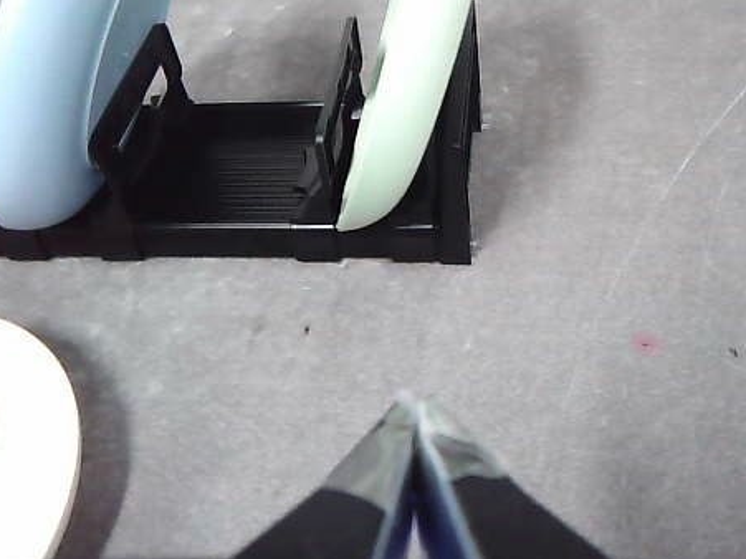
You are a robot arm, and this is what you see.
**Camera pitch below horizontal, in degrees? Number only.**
49

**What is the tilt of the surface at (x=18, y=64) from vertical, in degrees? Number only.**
3

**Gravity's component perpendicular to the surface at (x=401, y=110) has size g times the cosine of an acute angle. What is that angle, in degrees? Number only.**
88

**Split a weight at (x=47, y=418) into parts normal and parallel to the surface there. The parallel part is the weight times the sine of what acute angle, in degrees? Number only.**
34

